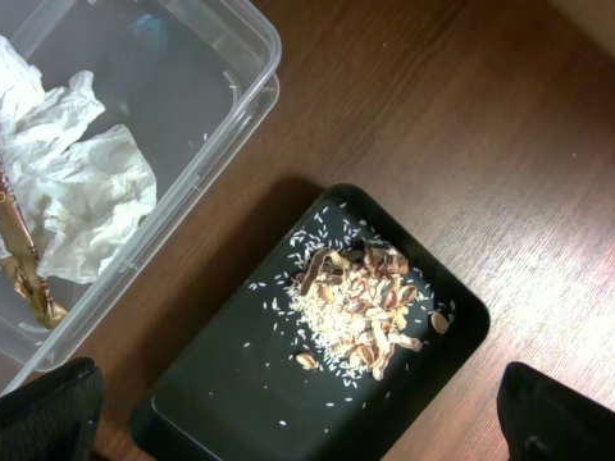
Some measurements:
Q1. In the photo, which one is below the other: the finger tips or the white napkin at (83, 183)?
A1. the finger tips

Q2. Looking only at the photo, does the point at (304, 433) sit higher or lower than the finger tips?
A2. lower

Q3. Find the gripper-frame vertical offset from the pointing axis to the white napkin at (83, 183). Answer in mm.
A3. down 31 millimeters

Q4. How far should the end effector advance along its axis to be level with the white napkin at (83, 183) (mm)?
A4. ~237 millimeters

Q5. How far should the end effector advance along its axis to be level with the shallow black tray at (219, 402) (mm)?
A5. ~199 millimeters

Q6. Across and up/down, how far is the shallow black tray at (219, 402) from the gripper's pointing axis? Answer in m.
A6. left 0.070 meters, then down 0.222 meters

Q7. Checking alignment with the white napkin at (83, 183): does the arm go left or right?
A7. left

